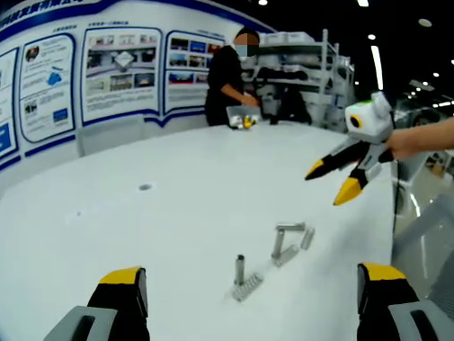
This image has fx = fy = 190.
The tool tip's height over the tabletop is 0.144 meters.
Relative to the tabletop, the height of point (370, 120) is 0.236 meters.
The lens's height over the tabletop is 0.246 meters.
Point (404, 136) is 0.225 meters above the tabletop.
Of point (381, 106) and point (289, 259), point (381, 106) is higher.
